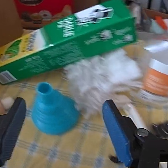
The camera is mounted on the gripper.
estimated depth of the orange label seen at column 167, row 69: 15.5cm
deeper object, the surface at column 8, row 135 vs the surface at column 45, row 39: the surface at column 45, row 39
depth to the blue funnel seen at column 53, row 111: 18.0cm
